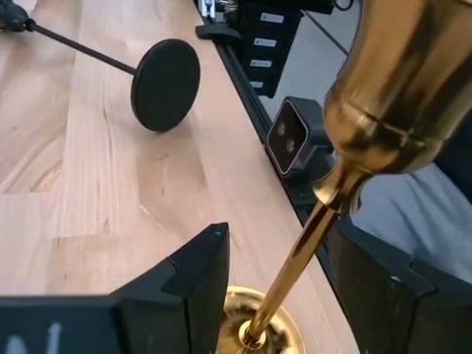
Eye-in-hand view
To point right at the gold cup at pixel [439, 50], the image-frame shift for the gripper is up.
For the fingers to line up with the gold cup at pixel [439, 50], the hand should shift 2 centimetres to the right.
